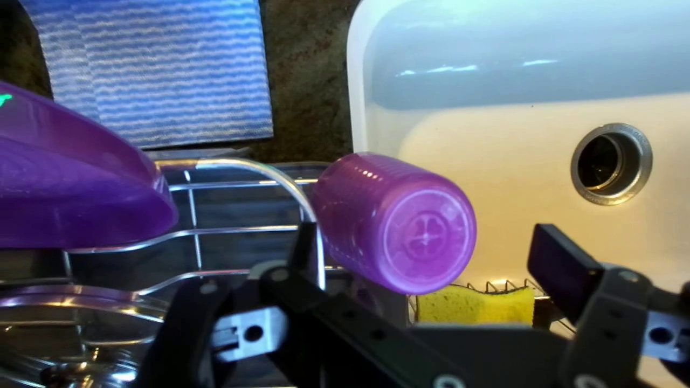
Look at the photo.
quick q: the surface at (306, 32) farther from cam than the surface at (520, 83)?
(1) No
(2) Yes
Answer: (1)
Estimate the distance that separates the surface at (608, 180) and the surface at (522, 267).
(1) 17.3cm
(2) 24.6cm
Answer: (1)
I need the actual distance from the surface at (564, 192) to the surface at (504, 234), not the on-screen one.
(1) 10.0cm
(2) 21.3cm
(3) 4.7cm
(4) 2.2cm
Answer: (1)
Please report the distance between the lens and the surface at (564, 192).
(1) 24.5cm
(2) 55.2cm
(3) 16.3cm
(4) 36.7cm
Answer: (2)
